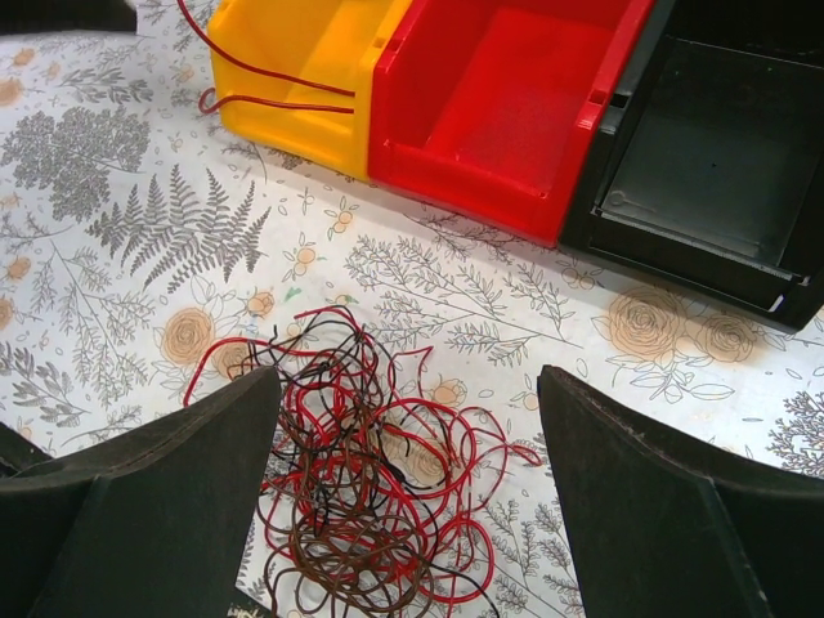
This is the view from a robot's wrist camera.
Trimming one side off the image so that the black plastic bin located at (x=699, y=193) stays in, which side goes, the right or left?
Left

If a pan meant to centre the black plastic bin located at (x=699, y=193) went the right way but far too far, which edge of the view would the black plastic bin located at (x=699, y=193) drift toward, right or left?
Left

